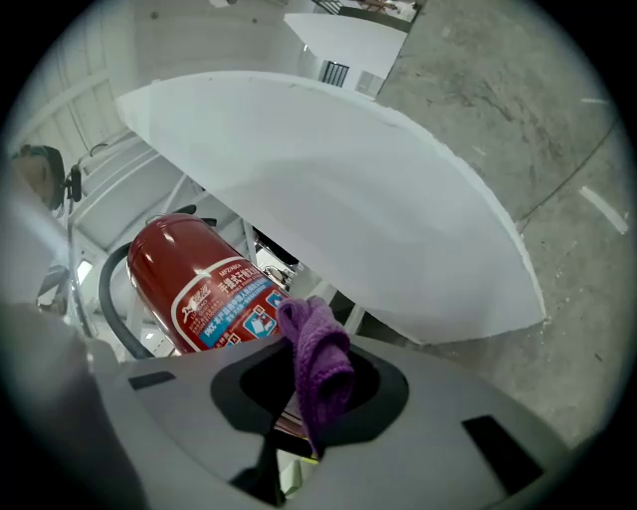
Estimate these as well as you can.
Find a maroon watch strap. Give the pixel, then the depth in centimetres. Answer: I don't see the maroon watch strap anywhere in the frame.
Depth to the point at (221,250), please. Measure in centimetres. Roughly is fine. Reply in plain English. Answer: The depth is 14 cm.
